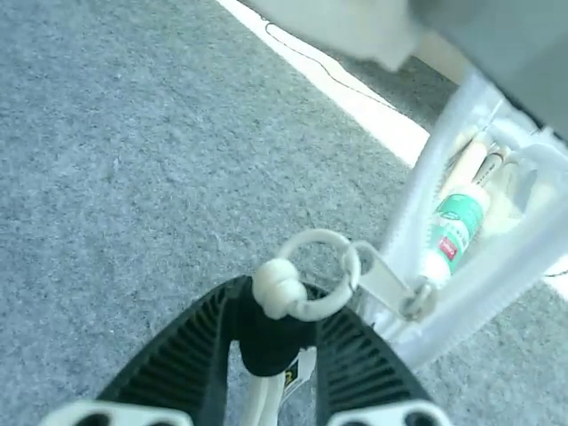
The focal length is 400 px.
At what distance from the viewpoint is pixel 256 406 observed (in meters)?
0.12

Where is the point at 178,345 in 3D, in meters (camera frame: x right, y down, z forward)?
(-0.027, 0.031, 0.093)

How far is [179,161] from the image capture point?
0.32m

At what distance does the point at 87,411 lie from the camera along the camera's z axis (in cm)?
7.0

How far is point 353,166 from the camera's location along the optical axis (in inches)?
13.99

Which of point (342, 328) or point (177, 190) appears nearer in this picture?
point (342, 328)

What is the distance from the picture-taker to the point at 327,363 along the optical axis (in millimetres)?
90

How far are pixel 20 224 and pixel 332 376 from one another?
258 millimetres

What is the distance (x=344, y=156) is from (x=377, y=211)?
64 mm

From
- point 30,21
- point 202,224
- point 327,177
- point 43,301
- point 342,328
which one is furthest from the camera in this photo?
point 30,21

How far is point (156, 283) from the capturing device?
0.838ft

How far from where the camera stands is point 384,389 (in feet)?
0.27

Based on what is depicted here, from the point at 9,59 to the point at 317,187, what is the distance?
29.7cm

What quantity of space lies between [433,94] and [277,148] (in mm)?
213

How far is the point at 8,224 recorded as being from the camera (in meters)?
0.26

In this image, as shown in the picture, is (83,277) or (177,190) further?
(177,190)

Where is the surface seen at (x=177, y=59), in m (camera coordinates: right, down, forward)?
(-0.116, -0.153, 0.399)
